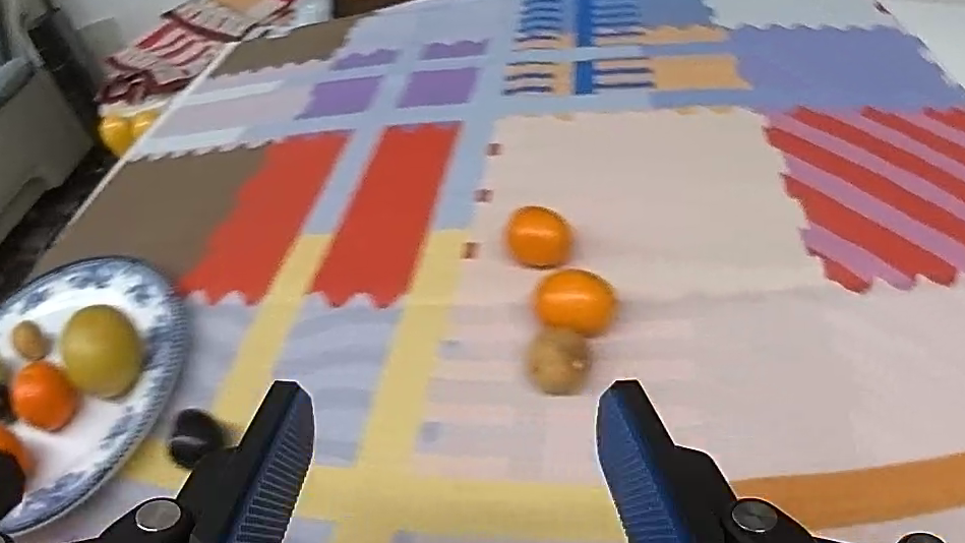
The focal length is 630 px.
The 3D distance between the small tan fruit at (560, 358) and the colourful patchwork cloth at (860, 312) comes to 15.5 centimetres.
The physical width of the small tan fruit at (560, 358) comes out to 2.8 centimetres.
Relative to the camera, the small tan fruit at (560, 358) sits at a depth of 25.4 centimetres.
